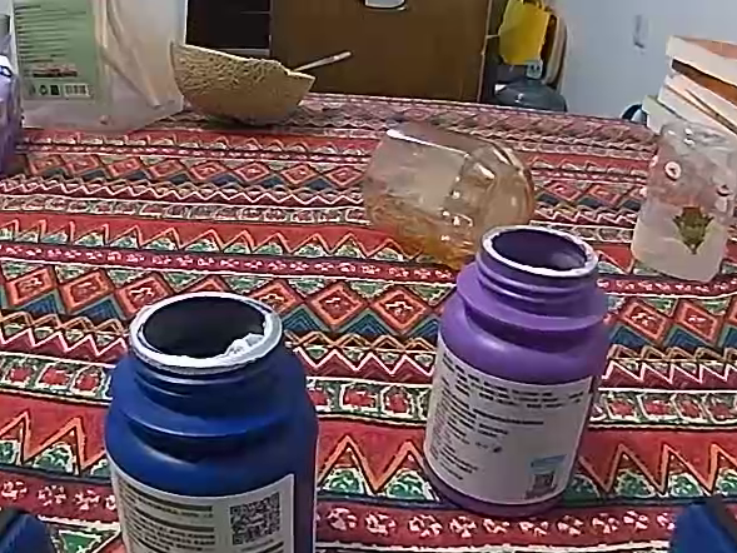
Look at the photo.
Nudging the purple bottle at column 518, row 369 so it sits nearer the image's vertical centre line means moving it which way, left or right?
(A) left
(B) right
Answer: A
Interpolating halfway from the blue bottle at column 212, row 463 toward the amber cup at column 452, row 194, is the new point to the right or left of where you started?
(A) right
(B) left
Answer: A
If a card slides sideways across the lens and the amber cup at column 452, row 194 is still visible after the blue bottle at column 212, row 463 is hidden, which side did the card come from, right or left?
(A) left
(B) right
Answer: A
